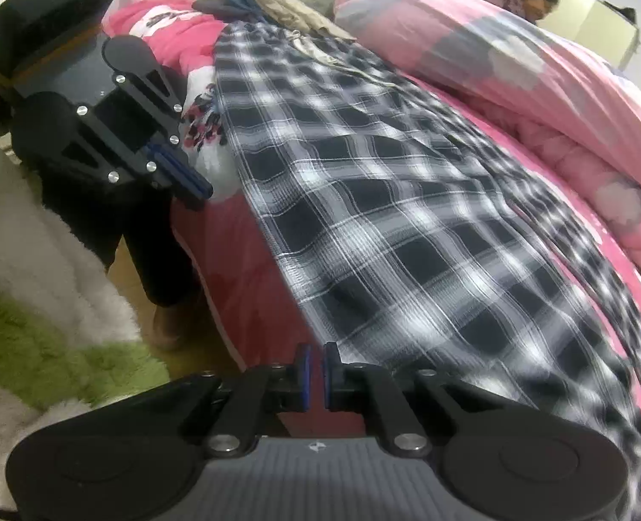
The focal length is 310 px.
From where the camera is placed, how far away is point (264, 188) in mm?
230

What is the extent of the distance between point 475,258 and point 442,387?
160mm

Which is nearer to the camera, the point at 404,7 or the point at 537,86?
the point at 537,86

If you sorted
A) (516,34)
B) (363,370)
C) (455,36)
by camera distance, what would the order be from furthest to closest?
(455,36), (516,34), (363,370)

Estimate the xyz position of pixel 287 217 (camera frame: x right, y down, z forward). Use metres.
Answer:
(-0.022, -0.029, 0.216)

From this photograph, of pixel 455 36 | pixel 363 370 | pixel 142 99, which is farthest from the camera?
pixel 455 36

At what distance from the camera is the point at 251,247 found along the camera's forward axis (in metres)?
0.24

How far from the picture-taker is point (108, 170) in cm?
15.2

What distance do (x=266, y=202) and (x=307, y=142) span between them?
0.07 m

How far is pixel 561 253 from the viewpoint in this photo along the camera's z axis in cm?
29.0

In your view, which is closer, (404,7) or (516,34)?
(516,34)

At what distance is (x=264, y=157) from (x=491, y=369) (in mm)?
219

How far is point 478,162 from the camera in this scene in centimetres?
34.9

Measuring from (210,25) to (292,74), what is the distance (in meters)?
0.32

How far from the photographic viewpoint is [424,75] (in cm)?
67.1

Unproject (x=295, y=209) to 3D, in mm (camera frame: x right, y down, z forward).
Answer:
(-17, -35, 216)

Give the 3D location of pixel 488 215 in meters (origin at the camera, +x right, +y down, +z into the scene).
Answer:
(0.152, -0.042, 0.262)

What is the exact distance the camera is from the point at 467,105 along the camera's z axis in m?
0.67

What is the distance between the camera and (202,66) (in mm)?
336

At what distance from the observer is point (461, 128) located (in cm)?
48.3

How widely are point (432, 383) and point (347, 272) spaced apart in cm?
11.2

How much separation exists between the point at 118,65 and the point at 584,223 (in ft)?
2.36
